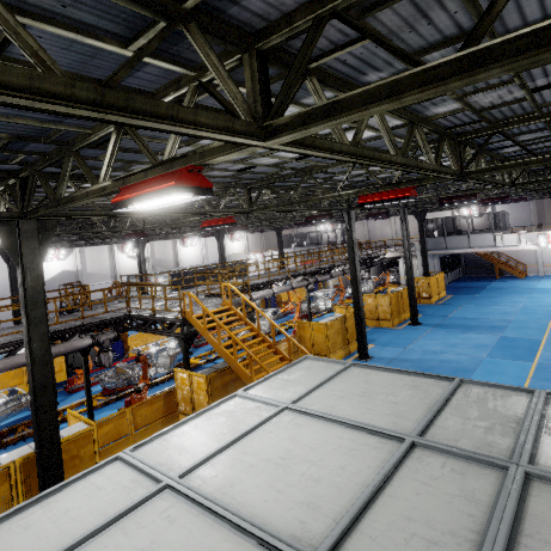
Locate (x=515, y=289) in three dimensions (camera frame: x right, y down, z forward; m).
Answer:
(21.68, 1.08, 34.74)

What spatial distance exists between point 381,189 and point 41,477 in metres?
11.2

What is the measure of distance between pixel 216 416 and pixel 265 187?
1103 centimetres

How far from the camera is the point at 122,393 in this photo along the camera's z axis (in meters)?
19.3

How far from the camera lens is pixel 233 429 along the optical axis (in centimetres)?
542

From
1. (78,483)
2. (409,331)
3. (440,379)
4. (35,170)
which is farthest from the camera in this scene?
(409,331)

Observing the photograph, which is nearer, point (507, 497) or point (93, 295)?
point (507, 497)

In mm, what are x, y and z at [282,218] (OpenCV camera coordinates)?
(447, -3641, 23188)

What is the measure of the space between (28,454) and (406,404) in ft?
31.4

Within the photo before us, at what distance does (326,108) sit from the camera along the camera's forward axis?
339 cm

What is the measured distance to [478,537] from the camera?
10.7 feet

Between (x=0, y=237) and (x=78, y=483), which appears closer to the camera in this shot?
(x=78, y=483)

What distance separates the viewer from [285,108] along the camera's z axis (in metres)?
4.16

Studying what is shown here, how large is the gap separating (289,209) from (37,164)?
403 inches

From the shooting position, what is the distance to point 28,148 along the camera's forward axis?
23.3 feet

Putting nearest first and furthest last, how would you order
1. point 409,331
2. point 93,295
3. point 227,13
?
1. point 227,13
2. point 409,331
3. point 93,295

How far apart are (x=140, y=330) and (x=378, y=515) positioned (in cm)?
1556

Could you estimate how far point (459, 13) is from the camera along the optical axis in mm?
3779

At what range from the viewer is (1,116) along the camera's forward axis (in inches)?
210

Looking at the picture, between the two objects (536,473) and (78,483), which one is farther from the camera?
(78,483)

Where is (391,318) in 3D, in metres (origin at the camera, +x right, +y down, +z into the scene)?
(7.94, 2.76, 26.60)

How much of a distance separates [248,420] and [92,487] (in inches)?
79.1

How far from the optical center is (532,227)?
4036 centimetres
